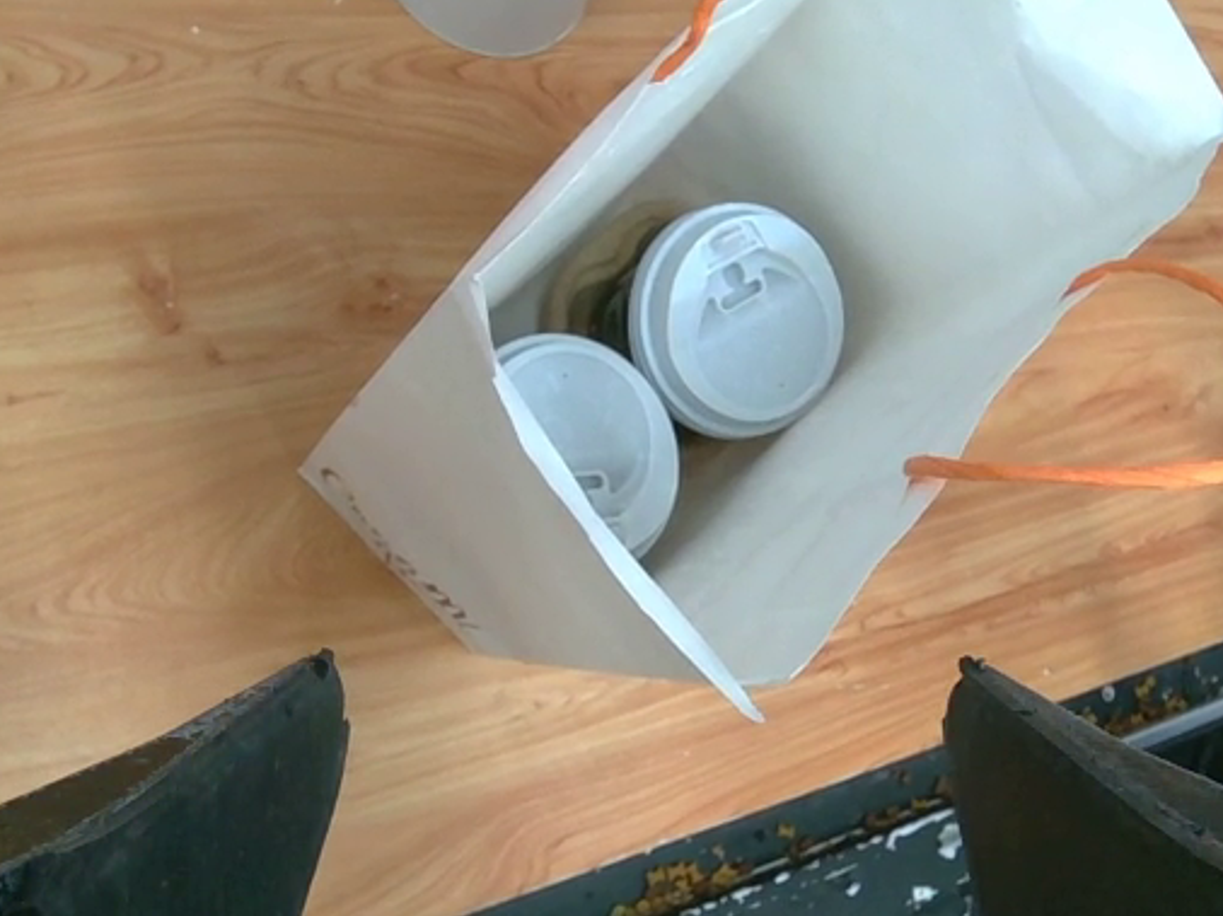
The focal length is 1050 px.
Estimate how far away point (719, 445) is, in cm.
44.8
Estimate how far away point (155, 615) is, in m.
0.417
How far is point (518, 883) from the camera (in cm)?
46.8
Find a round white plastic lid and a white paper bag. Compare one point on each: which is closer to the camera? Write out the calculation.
Round white plastic lid: pixel (738, 293), depth ≈ 39.8 cm
White paper bag: pixel (972, 114), depth ≈ 33.8 cm
Comparison: 33.8 < 39.8
Answer: white paper bag
